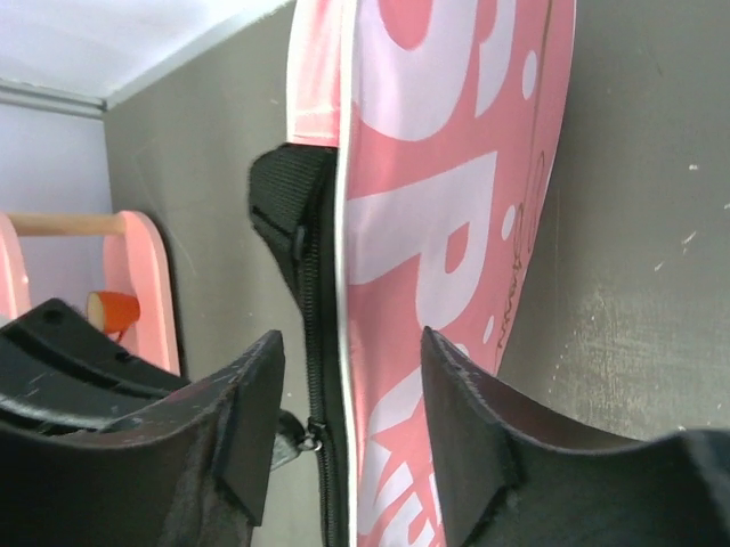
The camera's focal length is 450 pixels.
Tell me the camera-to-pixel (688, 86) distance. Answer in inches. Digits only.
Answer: 10.3
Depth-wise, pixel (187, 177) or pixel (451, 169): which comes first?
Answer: pixel (451, 169)
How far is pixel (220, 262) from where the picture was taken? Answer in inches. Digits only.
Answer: 22.4
